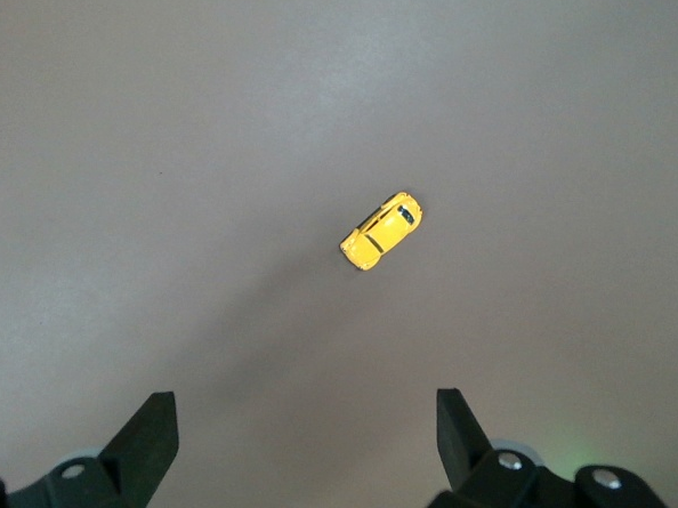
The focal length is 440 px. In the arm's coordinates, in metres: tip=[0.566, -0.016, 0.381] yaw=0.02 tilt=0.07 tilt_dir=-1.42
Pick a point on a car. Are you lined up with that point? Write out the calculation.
Car: at (381, 233)
Where the gripper would land: (323, 224)
Offset right in the image ≈ 0.069 m
Offset up in the image ≈ -0.006 m
Image right, in the arm's axes = (cos(yaw), sin(yaw)) = (cos(0.02), sin(0.02)) = (1.000, 0.020)
Image up, in the arm's axes = (-sin(yaw), cos(yaw)) = (-0.020, 1.000)
Move = offset right × image right + offset up × image up = 0.069 × (1.000, 0.020) + (-0.006) × (-0.020, 1.000) = (0.069, -0.005) m
New position = tip + move = (0.566, -0.016) + (0.069, -0.005) = (0.635, -0.021) m
Distance to move = √(0.069² + (-0.005)²) = 0.069 m
Lined up (within 0.02 m)? 0.069 ≥ 0.02, so no
